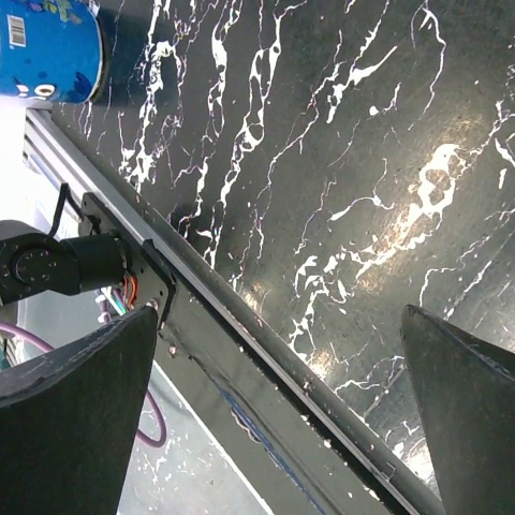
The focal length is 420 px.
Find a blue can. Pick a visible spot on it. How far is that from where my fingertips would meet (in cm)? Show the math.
Where the fingertips would meet: at (280, 317), depth ≈ 14.9 cm
Blue can: at (50, 42), depth ≈ 41.8 cm
Forward = object depth - fingertip depth = 41.8 - 14.9 = 26.9 cm
Right of the fingertips ≈ -23.4 cm
Down from the fingertips ≈ -24.1 cm
Distance = sqrt(forward^2 + right^2 + down^2) = sqrt(26.9^2 + (-23.4)^2 + (-24.1)^2) = 43.0 cm
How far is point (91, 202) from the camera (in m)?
0.519
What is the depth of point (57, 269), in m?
0.411
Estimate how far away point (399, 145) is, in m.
0.263
